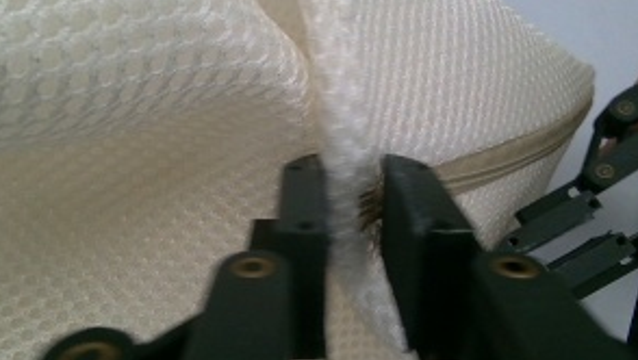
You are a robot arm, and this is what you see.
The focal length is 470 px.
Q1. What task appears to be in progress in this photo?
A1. A robotic gripper appears to be handling a fabric item, possibly to open or close it.

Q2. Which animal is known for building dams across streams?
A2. The beaver

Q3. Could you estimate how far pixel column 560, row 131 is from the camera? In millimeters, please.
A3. 169

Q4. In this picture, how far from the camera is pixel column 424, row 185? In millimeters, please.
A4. 98

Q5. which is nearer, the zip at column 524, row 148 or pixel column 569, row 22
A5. zip at column 524, row 148

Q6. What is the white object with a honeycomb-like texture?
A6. A mesh fabric bag

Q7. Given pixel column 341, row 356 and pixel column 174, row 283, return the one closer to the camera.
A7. pixel column 341, row 356

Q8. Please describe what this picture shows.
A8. The picture shows a close-up of black gripper fingers around a fold of white mesh fabric, with a beige zip along part of the fabric and another black mechanical gripper at the right.

